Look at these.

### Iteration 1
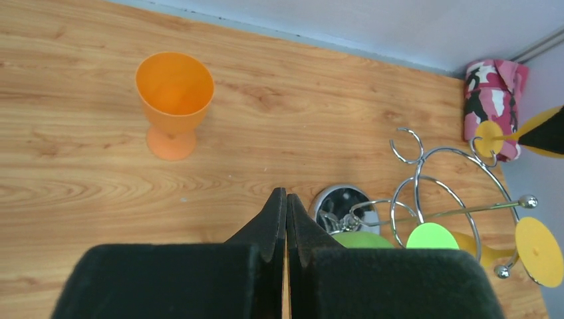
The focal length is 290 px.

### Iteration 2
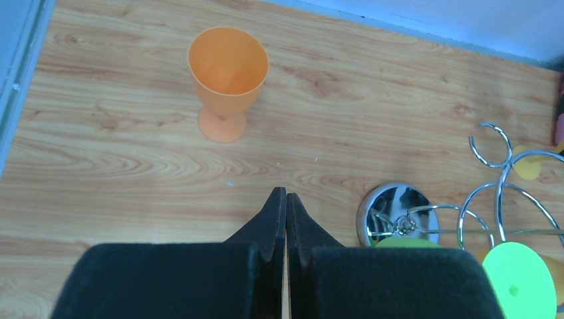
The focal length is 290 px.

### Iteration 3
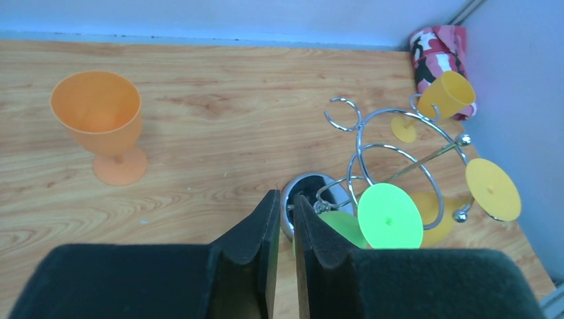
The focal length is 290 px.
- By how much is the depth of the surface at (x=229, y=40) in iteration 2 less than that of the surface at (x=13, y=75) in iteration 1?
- 82 millimeters
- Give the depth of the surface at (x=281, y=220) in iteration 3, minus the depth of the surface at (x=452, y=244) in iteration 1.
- 192 millimeters
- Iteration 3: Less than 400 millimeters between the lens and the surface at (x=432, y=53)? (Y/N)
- N
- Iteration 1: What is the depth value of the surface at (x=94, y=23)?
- 468 millimeters
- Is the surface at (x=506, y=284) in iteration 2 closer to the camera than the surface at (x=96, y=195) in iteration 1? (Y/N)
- Y
